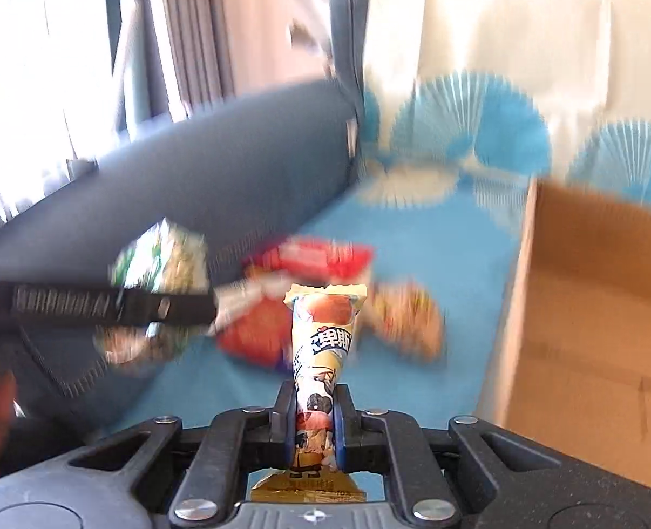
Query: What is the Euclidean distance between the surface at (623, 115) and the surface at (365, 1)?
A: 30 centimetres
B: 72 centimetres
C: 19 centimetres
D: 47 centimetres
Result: D: 47 centimetres
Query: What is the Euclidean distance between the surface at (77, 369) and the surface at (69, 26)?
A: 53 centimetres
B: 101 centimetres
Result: B: 101 centimetres
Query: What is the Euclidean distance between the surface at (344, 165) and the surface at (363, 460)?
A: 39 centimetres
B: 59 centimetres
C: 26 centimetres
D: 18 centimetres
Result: B: 59 centimetres
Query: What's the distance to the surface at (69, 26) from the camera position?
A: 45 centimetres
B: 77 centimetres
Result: B: 77 centimetres
